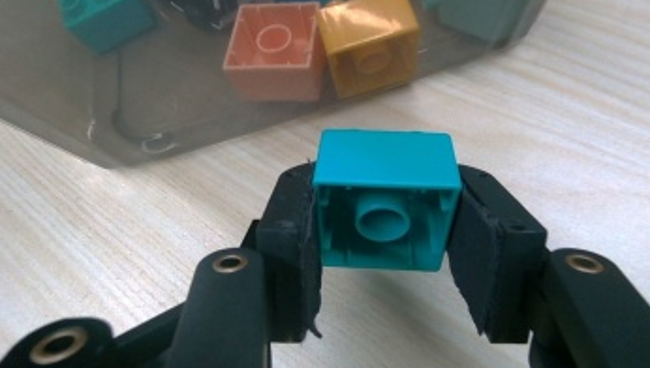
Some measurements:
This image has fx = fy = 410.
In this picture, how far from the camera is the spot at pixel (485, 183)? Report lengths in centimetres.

About 8.7 cm.

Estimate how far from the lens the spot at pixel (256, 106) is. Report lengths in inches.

5.9 in or so.

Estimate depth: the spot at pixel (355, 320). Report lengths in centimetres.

That's 13.1 cm.

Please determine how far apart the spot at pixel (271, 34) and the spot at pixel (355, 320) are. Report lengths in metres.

Straight line: 0.091 m.

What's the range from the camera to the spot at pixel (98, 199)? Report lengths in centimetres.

Roughly 16.7 cm from the viewpoint.

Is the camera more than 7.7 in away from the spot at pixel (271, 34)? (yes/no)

no

